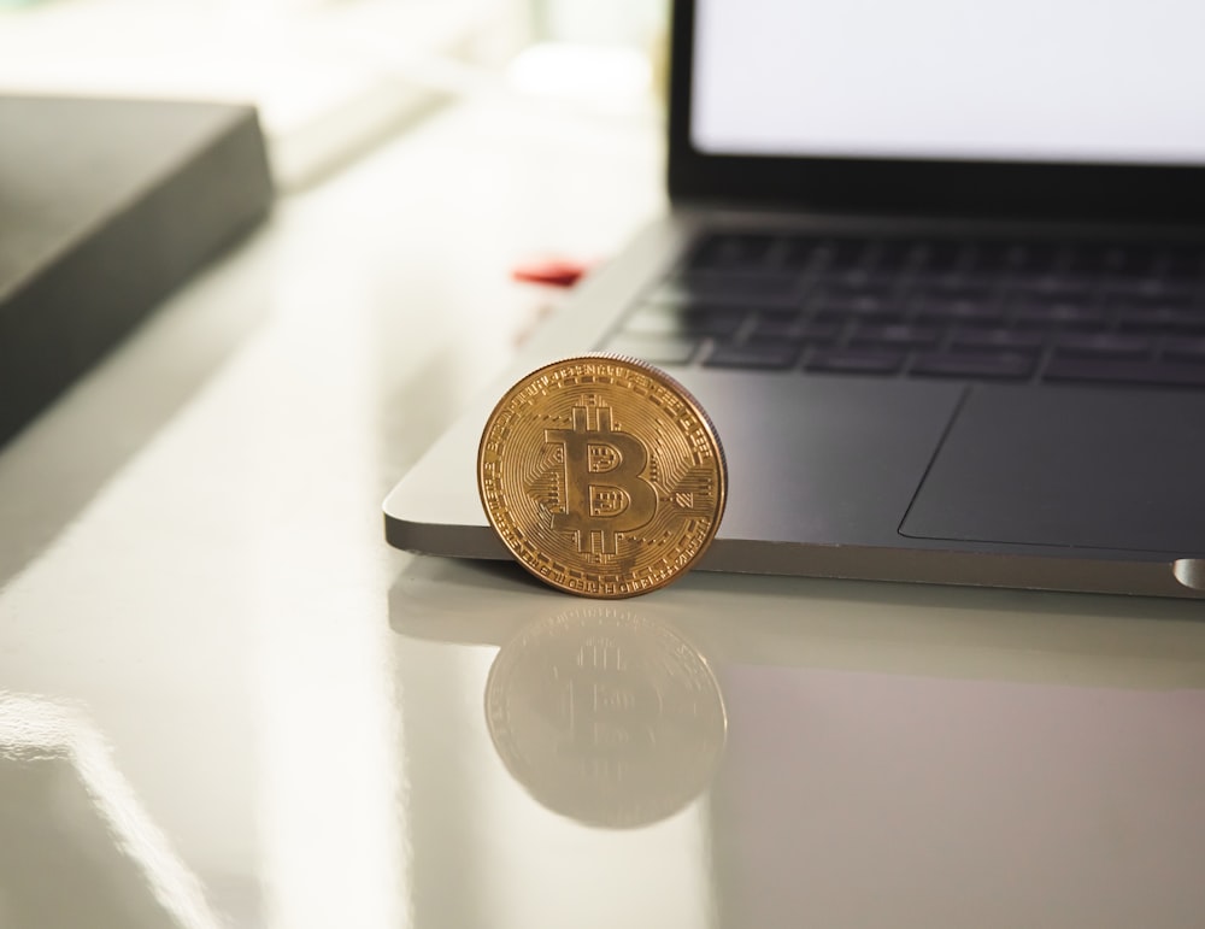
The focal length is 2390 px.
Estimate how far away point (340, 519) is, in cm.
42.1
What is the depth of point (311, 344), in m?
0.52
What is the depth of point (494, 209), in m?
0.63
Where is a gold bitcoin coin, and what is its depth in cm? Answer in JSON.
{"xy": [603, 476], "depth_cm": 37.5}
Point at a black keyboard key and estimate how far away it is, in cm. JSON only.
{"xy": [976, 365], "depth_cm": 43.8}
